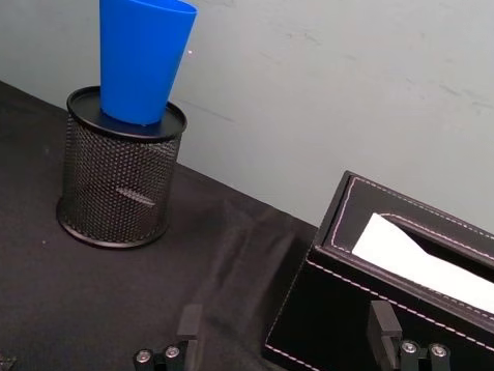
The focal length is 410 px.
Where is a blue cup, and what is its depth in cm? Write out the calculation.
Pixel: (145, 24)
Endpoints: (100, 43), (177, 68)
Apparent span = √((177 − 100)² + (68 − 43)²) = 81 px
True span ≈ 5.0 cm
Depth = focal length × true span ÷ apparent span = 410 × 5.0 ÷ 81 = 25.3 cm
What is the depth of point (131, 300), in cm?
27.4
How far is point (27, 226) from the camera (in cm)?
30.2
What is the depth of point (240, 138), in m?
0.750
